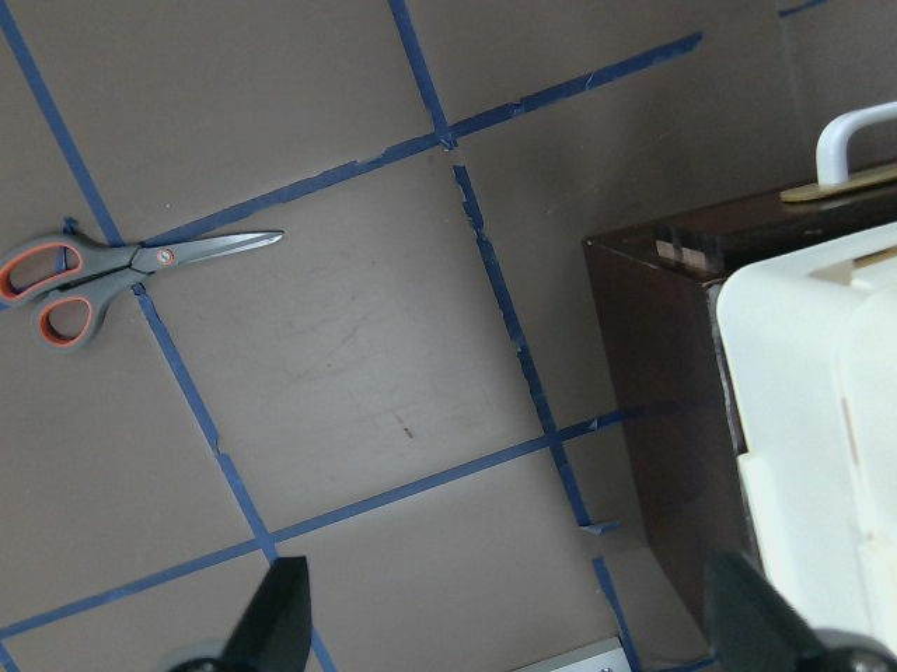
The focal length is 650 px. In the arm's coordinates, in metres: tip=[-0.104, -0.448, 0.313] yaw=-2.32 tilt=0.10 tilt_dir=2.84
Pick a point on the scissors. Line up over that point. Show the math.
Scissors: pixel (91, 272)
Where the gripper would land: (452, 328)
Error right in the image ≈ -0.249 m
Error up in the image ≈ 0.047 m
Image right, in the arm's axes = (cos(yaw), sin(yaw)) = (cos(-2.32), sin(-2.32)) = (-0.681, -0.732)
Image up, in the arm's axes = (-sin(yaw), cos(yaw)) = (0.732, -0.681)
Move = error right · image right + error up · image up = -0.249 · (-0.681, -0.732) + 0.047 · (0.732, -0.681) = (0.204, 0.150) m
Target = tip + move = (-0.104, -0.448) + (0.204, 0.150) = (0.100, -0.298) m
Distance to move = √(0.204² + 0.150²) = 0.253 m
Lined up already (within 0.02 m)? 0.253 ≥ 0.02, so no
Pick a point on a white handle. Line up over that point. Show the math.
White handle: pixel (833, 171)
Where the gripper would land: (452, 328)
Error right in the image ≈ 0.170 m
Error up in the image ≈ 0.101 m
Image right, in the arm's axes = (cos(yaw), sin(yaw)) = (cos(-2.32), sin(-2.32)) = (-0.681, -0.732)
Image up, in the arm's axes = (-sin(yaw), cos(yaw)) = (0.732, -0.681)
Move = error right · image right + error up · image up = 0.170 · (-0.681, -0.732) + 0.101 · (0.732, -0.681) = (-0.042, -0.193) m
Target = tip + move = (-0.104, -0.448) + (-0.042, -0.193) = (-0.146, -0.641) m
Distance to move = √((-0.042)² + (-0.193)²) = 0.198 m
Lined up already (within 0.02 m)? 0.198 ≥ 0.02, so no
